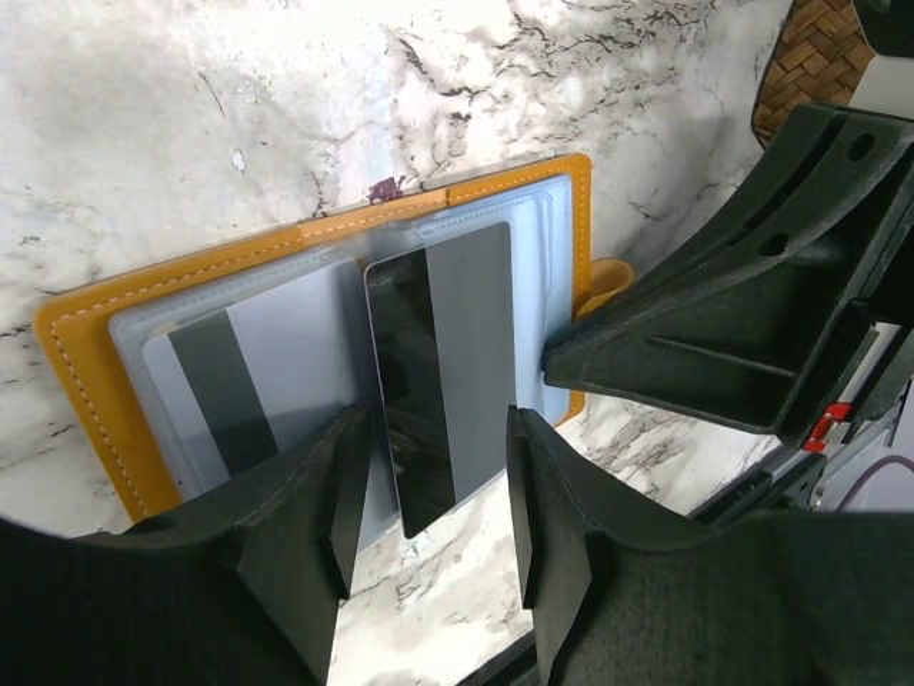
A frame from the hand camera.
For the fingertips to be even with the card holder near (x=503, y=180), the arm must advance 69 mm.
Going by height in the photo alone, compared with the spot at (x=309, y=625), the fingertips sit higher.
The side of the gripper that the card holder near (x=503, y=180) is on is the right.
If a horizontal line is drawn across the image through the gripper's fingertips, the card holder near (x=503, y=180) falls above it.
